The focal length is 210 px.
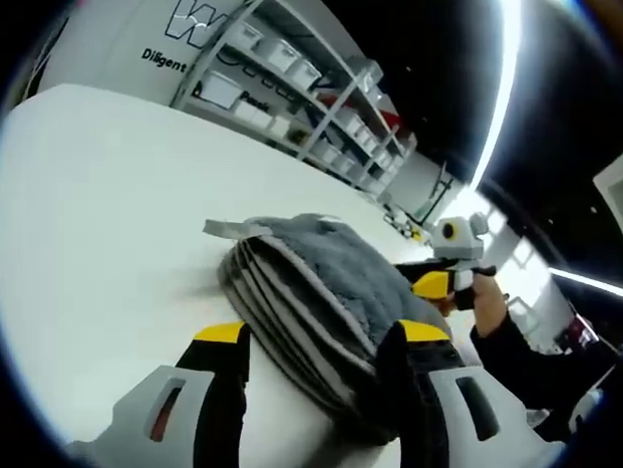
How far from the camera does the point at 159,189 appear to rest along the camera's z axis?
0.179m

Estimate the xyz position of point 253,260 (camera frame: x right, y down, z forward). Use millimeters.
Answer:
(-39, 18, 138)

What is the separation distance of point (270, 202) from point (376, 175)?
14.484ft

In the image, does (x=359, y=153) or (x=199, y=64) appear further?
(x=359, y=153)

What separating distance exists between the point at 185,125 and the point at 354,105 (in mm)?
3122

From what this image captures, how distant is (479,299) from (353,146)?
11.710 ft

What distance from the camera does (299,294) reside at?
0.121 metres

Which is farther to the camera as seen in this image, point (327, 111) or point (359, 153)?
point (359, 153)

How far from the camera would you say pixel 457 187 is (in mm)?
4632

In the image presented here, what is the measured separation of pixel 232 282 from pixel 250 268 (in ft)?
0.076

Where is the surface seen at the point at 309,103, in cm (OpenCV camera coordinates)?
(-3.9, -177.4, 252.8)

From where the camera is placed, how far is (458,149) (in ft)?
11.682

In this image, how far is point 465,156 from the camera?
355.9 centimetres

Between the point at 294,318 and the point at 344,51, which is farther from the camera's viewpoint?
the point at 344,51

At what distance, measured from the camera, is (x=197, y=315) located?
0.112 meters

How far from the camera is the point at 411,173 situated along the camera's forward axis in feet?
16.924

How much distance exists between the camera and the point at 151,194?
0.166m

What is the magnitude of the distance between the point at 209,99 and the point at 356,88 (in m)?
1.738

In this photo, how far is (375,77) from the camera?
2.104 meters

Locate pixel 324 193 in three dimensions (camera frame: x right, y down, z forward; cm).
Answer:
(4.1, -12.9, 67.0)

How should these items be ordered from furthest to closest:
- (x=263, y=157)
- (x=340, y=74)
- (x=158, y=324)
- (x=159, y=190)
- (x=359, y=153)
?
(x=359, y=153) → (x=340, y=74) → (x=263, y=157) → (x=159, y=190) → (x=158, y=324)

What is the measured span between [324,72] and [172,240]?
118.73 inches

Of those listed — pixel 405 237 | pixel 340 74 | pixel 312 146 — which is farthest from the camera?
pixel 312 146
